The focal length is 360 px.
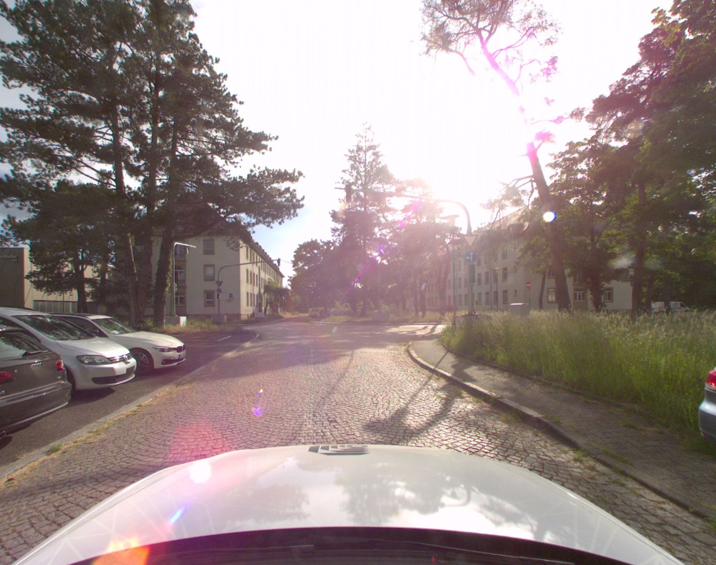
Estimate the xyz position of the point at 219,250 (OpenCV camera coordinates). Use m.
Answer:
(-19.02, -4.22, 48.53)

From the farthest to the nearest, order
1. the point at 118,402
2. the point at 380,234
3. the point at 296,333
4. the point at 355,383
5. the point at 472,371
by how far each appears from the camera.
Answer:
the point at 380,234 → the point at 296,333 → the point at 472,371 → the point at 355,383 → the point at 118,402

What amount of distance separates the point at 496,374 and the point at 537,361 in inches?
33.2

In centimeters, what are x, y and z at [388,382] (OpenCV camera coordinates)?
(63, 209, 764)

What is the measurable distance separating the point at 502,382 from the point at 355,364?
13.3 feet

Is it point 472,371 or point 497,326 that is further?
point 497,326

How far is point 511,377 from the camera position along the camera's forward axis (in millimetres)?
7572

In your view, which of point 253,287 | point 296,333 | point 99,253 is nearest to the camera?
point 99,253

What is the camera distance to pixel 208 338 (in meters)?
18.8

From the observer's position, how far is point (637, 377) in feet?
18.3

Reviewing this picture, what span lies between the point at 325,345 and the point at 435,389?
8.67 m

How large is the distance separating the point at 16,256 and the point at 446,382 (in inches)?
2381

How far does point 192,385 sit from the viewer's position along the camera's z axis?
773cm

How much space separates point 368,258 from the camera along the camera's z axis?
45570 millimetres

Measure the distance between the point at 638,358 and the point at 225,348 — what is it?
13223 millimetres

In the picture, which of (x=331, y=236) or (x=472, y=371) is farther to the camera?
(x=331, y=236)

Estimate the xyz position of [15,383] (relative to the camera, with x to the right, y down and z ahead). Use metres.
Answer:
(-3.79, 1.10, 3.69)

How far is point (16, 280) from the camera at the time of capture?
45132 mm

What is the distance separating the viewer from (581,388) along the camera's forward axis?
20.2ft

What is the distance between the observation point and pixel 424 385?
293 inches

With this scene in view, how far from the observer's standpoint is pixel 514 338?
9292 mm

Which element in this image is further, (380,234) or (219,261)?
(219,261)

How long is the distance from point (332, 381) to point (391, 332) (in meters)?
16.2
